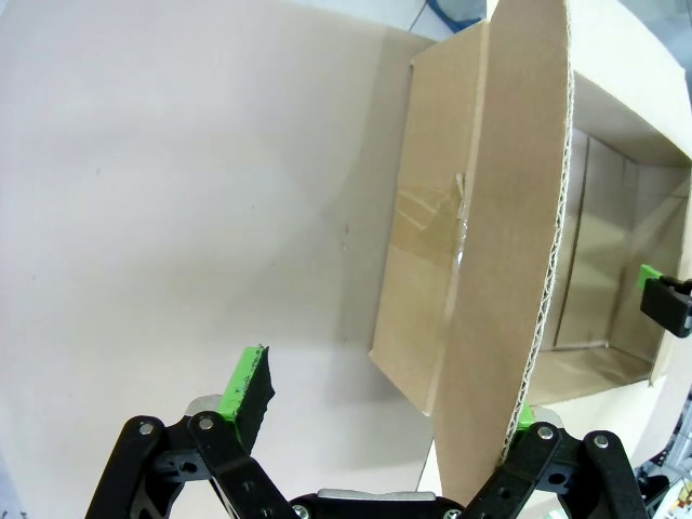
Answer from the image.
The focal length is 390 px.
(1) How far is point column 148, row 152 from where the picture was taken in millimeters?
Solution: 247 millimeters
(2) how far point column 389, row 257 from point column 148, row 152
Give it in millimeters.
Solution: 198 millimeters
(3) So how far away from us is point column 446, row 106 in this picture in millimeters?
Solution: 236 millimeters
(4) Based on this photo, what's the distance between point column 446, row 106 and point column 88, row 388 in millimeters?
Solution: 342 millimeters
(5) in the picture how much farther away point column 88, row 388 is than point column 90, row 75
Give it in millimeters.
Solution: 40 millimeters
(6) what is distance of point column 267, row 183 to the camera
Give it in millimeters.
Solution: 277 millimeters
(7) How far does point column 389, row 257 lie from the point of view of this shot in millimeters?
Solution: 307 millimeters
